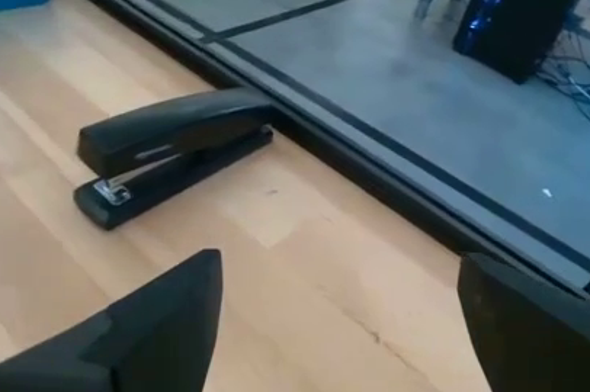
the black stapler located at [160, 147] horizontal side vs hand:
Left.
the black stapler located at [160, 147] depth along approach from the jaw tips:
19.0 cm.
